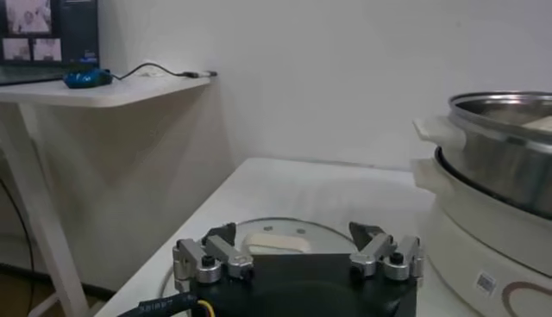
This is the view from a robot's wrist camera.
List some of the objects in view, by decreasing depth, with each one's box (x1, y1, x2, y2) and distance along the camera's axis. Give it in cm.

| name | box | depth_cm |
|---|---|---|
| computer monitor | [0, 0, 99, 66] | 79.9 |
| white desk | [0, 77, 210, 317] | 79.2 |
| white desk | [97, 158, 477, 317] | 57.4 |
| blue computer mouse | [63, 68, 113, 89] | 52.2 |
| white electric cooker | [412, 150, 552, 317] | 28.0 |
| stainless steel steamer pot | [414, 91, 552, 220] | 25.8 |

